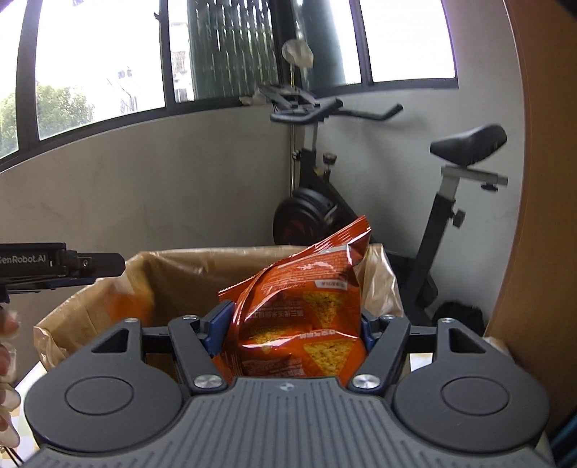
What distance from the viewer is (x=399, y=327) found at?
0.084m

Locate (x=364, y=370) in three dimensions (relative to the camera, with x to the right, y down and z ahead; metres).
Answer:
(0.020, 0.034, 0.062)

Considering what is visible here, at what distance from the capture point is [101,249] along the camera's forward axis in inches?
36.47

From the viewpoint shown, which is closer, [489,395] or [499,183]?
[489,395]

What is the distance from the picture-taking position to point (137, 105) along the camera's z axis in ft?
3.289

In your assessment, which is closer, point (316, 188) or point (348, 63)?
point (316, 188)

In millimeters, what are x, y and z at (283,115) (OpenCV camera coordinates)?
(-12, -390, 790)

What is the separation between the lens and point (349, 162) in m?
1.206

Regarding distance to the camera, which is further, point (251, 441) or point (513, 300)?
point (513, 300)

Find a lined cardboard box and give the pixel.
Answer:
(173,274)

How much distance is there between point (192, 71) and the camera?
115.6cm

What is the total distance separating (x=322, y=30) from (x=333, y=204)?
106.7 centimetres

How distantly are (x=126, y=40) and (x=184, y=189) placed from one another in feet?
2.747

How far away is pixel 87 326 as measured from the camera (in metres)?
0.205

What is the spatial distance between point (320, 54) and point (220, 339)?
62.95 inches

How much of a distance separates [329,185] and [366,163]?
27.1cm

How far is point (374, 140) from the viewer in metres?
1.055

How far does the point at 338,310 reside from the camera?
0.111 meters
